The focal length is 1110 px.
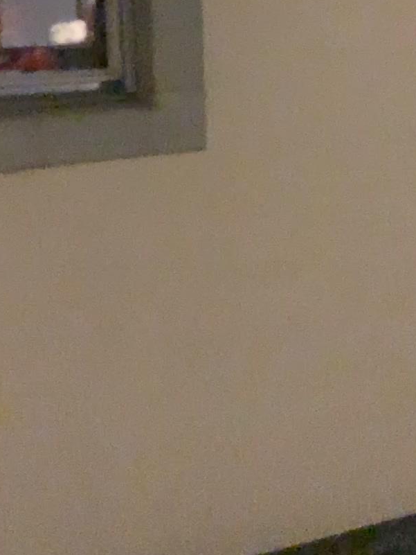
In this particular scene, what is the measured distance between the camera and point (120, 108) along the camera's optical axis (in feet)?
8.91

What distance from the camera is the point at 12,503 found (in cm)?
273

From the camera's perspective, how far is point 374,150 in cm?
319

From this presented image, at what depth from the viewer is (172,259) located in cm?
287

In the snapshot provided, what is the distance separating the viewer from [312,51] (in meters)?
3.01

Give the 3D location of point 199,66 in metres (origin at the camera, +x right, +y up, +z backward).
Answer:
(-0.02, 0.54, -2.81)

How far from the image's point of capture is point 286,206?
3049 millimetres

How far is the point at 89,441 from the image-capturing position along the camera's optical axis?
2.83 meters

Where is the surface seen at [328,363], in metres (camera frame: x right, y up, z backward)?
(0.34, -0.24, -3.23)

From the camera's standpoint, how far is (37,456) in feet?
9.02

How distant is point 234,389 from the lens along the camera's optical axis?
3058mm
